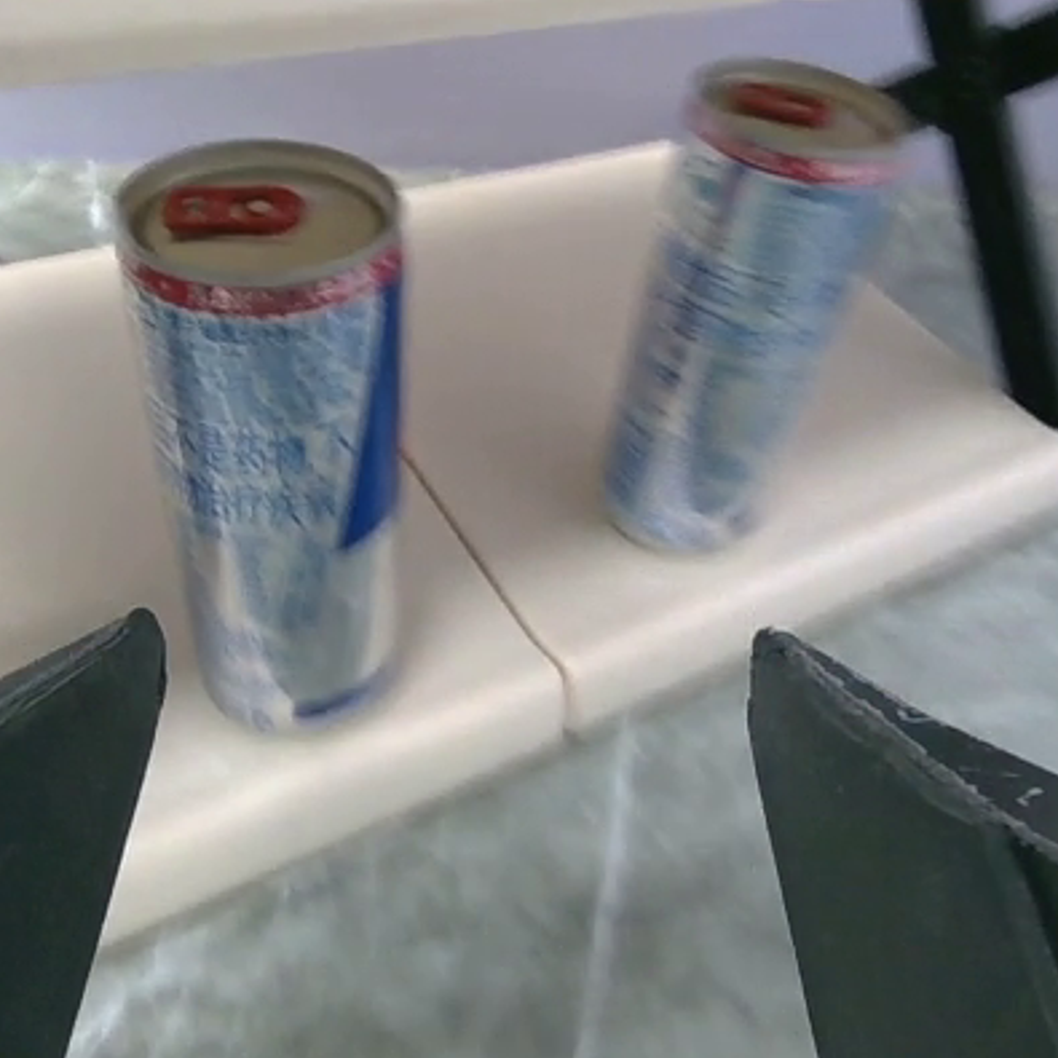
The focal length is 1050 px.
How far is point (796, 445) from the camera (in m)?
0.366
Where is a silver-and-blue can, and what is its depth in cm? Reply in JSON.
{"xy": [794, 154], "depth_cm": 23.3}
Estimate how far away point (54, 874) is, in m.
0.115
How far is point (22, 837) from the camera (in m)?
0.107
